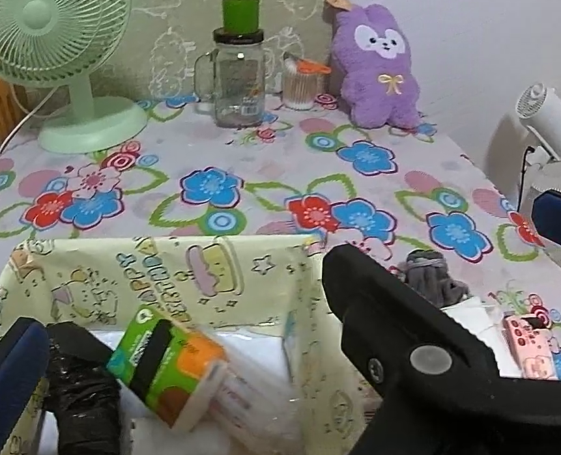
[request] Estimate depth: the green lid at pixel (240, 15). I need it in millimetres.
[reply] Approx. 490 mm.
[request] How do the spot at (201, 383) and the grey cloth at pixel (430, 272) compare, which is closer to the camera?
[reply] The spot at (201, 383).
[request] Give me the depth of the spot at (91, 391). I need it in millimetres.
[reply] Approx. 217 mm.
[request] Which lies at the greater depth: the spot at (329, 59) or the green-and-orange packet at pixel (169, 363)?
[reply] The spot at (329, 59).
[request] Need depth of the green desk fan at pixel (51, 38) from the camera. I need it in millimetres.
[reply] Approx. 363 mm.
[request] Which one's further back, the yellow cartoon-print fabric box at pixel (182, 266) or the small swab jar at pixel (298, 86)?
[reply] The small swab jar.
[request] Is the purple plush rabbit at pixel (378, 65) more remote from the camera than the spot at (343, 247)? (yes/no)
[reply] Yes.
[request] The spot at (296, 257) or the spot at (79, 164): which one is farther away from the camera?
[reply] The spot at (79, 164).
